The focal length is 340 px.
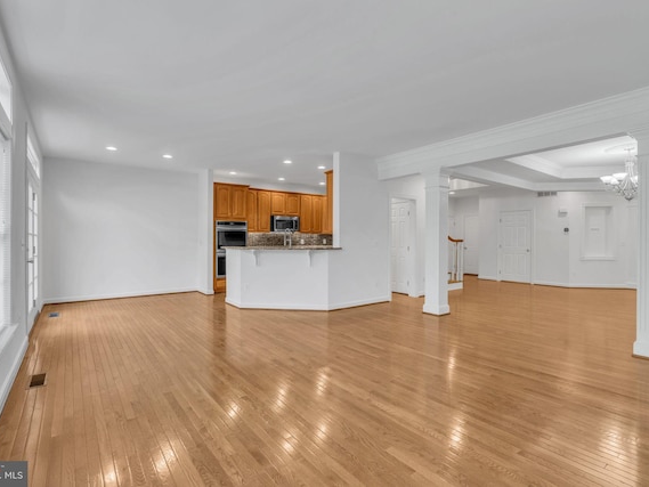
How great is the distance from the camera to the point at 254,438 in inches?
82.8

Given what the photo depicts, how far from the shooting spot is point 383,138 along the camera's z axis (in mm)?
5157

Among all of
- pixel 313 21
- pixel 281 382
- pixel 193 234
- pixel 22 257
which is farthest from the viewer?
pixel 193 234

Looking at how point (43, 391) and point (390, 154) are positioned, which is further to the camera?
point (390, 154)

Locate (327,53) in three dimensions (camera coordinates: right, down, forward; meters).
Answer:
(0.02, -1.53, 2.76)

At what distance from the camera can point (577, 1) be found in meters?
2.23

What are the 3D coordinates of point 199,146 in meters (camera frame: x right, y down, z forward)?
(-2.07, -1.59, 5.58)

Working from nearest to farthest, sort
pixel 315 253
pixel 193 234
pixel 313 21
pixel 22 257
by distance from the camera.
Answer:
pixel 313 21
pixel 22 257
pixel 315 253
pixel 193 234

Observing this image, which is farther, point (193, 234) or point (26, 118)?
point (193, 234)

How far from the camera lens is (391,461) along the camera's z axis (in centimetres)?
192

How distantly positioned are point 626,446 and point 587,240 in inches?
339

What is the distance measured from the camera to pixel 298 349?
3.82m

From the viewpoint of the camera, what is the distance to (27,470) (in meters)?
1.77

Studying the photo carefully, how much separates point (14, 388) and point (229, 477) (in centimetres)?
231

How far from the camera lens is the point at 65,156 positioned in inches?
245

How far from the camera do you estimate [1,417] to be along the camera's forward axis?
2.29 metres

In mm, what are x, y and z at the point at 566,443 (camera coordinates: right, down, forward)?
(1460, 1209, 2127)

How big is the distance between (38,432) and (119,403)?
49 centimetres

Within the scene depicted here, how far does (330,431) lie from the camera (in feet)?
7.22

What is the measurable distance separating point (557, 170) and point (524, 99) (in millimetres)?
4846

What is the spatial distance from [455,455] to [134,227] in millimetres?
7171

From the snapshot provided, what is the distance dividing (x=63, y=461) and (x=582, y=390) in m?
3.70

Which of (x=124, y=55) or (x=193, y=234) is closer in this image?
(x=124, y=55)
